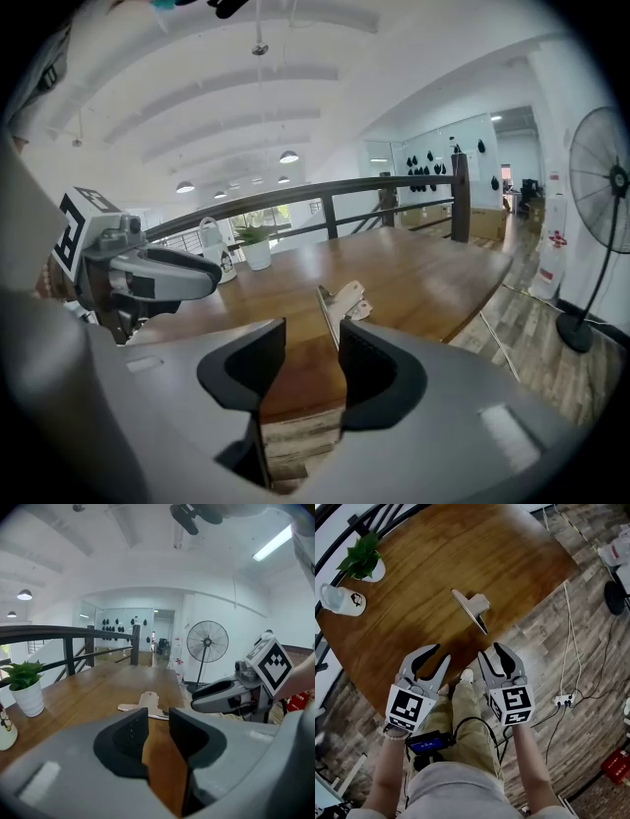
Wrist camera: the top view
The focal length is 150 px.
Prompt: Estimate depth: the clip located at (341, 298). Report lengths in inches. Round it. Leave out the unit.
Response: 9

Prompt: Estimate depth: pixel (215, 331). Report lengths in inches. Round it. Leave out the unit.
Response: 9

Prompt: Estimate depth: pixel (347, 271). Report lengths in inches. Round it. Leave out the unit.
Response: 15

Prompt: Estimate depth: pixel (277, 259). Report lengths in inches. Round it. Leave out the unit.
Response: 23

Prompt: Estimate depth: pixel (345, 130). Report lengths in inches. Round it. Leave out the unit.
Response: 109

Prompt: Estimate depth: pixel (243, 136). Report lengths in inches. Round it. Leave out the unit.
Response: 141

